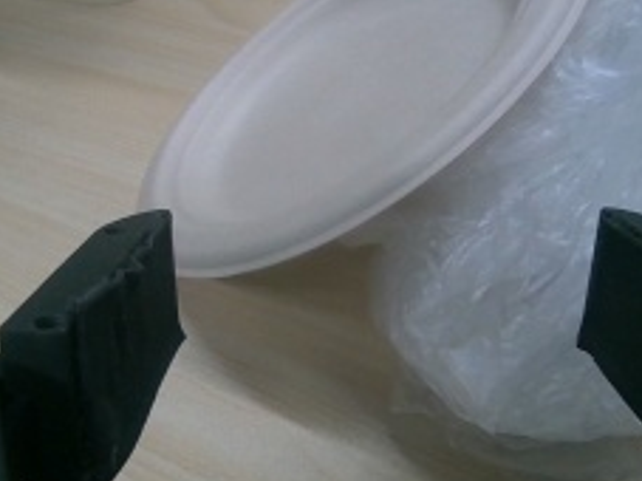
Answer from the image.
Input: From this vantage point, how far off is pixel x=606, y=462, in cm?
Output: 15.9 cm
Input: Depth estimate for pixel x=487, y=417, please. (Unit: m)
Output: 0.139 m
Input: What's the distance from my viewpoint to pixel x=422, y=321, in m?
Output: 0.146 m
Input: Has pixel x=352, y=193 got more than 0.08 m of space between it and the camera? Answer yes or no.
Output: yes
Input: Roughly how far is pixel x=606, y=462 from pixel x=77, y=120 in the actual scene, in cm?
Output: 24.2 cm
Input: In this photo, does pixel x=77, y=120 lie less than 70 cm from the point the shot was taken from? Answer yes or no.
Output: yes
